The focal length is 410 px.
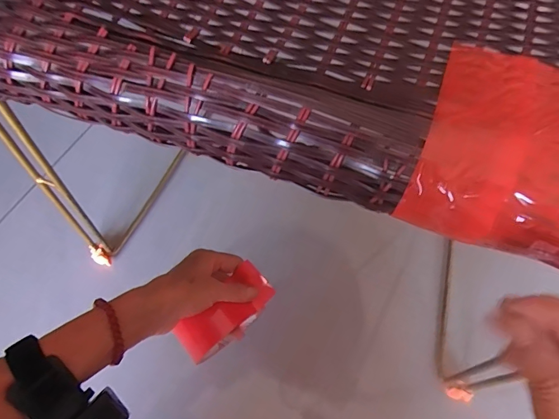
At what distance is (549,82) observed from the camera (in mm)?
223

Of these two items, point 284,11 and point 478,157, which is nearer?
point 478,157

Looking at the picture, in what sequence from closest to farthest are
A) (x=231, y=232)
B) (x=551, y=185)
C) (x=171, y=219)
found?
(x=551, y=185) → (x=171, y=219) → (x=231, y=232)

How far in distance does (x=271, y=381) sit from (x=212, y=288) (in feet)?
2.513

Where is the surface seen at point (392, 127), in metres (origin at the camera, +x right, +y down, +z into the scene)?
(0.056, -0.041, 0.207)

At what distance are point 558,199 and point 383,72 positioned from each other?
104 millimetres

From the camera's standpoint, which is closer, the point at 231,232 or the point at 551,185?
the point at 551,185

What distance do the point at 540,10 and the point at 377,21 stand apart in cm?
9.9

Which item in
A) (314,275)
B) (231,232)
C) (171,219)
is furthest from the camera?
(314,275)

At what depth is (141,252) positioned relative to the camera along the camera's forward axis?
640mm

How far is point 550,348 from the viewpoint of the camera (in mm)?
169

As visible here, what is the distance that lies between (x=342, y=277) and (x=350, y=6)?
71.8 cm

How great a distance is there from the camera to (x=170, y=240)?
0.691m

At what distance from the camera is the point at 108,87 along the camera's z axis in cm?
22.2

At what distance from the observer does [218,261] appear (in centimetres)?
40.1

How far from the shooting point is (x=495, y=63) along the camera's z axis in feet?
0.747

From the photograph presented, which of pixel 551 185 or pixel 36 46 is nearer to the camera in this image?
pixel 551 185

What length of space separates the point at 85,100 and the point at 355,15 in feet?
0.544

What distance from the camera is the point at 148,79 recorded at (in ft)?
0.702

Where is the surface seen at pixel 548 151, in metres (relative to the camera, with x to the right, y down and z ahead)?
(0.127, -0.027, 0.200)

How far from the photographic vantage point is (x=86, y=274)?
60.1 centimetres

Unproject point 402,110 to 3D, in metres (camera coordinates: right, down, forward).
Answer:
(0.062, -0.050, 0.211)

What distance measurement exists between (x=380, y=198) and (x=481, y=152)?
5.1 centimetres
